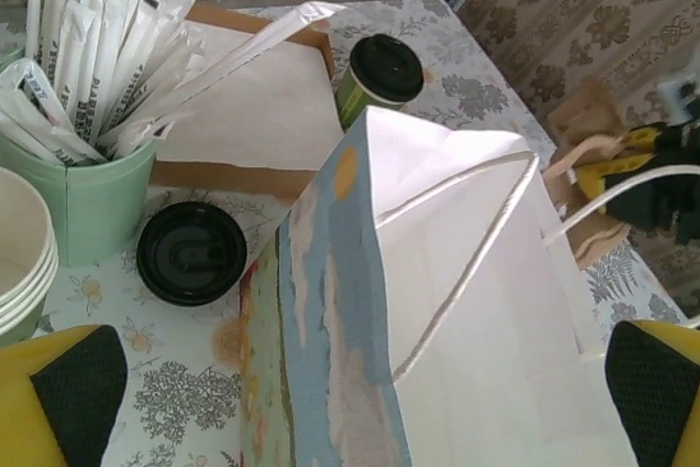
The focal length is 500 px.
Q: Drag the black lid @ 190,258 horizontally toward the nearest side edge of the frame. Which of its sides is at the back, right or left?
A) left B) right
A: B
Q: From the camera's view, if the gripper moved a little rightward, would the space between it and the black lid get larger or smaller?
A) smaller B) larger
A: B
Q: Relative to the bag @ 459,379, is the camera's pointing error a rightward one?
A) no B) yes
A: A
